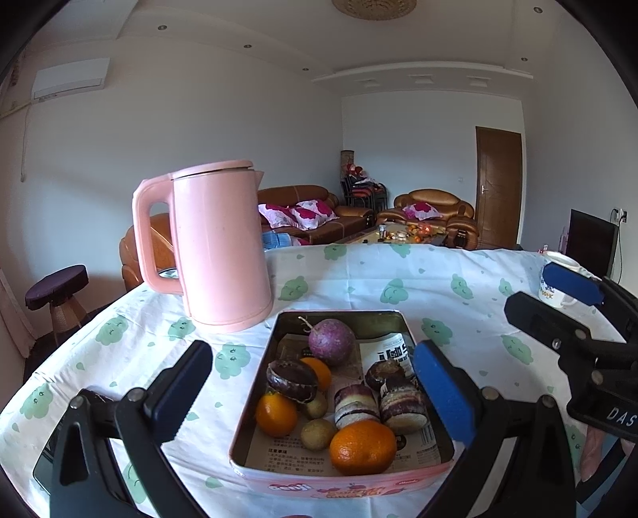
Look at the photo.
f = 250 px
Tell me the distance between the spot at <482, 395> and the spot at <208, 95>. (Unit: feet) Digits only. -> 10.2
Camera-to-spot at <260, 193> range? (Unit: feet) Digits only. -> 9.1
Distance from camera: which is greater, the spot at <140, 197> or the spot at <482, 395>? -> spot at <140, 197>
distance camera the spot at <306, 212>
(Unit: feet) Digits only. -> 9.3
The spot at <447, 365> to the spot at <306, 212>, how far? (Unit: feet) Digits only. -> 9.4
